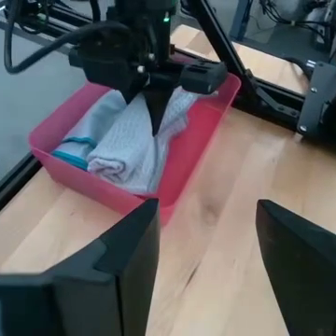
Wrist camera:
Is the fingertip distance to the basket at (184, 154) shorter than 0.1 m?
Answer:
Nope
